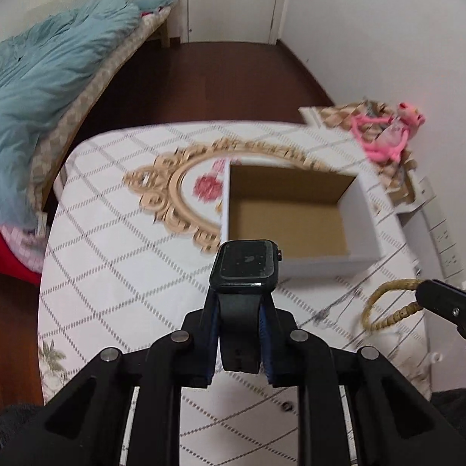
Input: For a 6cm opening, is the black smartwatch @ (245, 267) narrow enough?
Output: Yes.
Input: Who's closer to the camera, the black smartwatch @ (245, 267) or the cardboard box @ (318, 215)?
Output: black smartwatch
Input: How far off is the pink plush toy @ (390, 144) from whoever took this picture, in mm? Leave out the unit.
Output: 635
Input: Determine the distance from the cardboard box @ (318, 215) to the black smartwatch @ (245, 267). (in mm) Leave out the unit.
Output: 235
